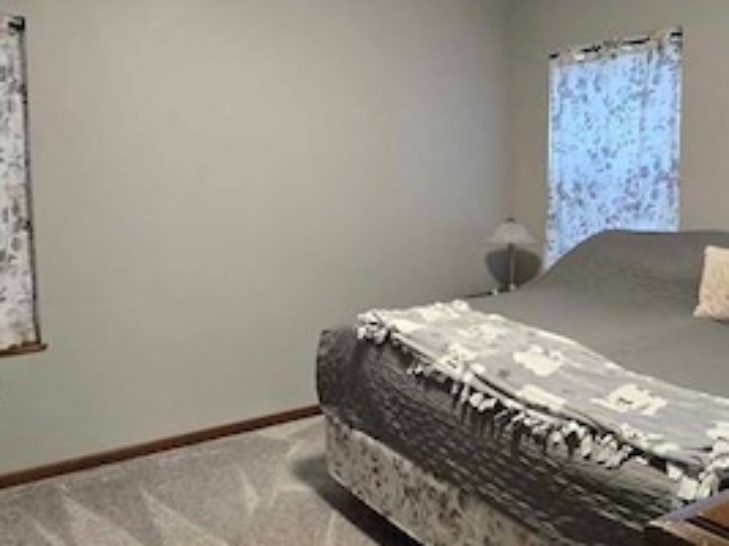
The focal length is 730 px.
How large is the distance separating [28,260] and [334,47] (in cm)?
177

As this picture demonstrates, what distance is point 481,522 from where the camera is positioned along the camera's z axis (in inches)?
82.7

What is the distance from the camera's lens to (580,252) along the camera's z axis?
3649 millimetres

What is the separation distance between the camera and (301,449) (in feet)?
10.8

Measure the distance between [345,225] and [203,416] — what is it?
1.17 metres

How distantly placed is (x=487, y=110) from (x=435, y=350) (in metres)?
2.30

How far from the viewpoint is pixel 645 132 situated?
3649 millimetres

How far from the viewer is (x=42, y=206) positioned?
9.40 feet

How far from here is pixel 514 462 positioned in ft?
6.35

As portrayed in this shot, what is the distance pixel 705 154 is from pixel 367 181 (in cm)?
160

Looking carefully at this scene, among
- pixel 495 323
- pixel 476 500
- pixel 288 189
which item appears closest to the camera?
pixel 476 500

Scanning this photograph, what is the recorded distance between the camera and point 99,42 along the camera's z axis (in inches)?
114

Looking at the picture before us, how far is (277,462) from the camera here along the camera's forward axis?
3.14m

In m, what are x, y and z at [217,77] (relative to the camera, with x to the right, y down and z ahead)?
(-0.68, -0.90, 3.22)

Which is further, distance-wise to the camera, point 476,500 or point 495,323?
point 495,323

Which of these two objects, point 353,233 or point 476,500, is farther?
point 353,233

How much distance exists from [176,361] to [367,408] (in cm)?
115

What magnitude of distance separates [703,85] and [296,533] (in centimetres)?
263

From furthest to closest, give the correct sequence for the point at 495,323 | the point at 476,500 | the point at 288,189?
the point at 288,189 → the point at 495,323 → the point at 476,500

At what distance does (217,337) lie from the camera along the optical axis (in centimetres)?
339

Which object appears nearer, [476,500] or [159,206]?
[476,500]

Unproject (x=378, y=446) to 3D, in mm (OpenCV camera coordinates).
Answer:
(34, 569, 2494)

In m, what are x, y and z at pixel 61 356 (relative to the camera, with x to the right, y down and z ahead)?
(-1.27, 0.34, 2.97)
